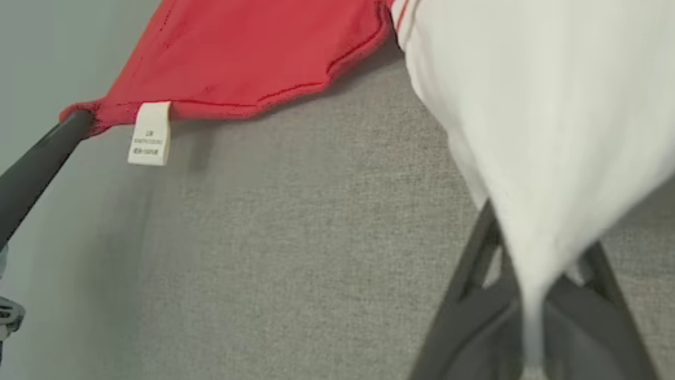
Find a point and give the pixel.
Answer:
(529,300)

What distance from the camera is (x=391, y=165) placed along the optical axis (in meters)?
0.225

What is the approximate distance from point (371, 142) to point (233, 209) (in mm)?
111

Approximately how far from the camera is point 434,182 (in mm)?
204

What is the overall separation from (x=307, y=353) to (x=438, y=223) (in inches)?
3.36

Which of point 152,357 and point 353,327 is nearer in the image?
point 353,327

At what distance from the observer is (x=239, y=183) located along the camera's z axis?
0.330m

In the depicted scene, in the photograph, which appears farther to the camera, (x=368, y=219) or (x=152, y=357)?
(x=152, y=357)

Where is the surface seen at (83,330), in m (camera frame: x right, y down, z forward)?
(-0.168, 0.095, 0.500)

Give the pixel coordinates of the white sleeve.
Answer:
(640,26)

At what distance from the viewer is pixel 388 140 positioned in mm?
231

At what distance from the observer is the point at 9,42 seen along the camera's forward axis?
97.9 centimetres

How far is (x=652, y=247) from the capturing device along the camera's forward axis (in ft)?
0.447

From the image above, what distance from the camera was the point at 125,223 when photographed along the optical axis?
47.1 cm

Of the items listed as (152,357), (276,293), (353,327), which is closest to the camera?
(353,327)

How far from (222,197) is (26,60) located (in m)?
0.762

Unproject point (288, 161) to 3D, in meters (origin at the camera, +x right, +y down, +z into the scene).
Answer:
(-0.020, -0.013, 0.292)

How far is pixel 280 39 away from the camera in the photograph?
29.7cm

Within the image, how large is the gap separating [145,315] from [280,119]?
162 mm
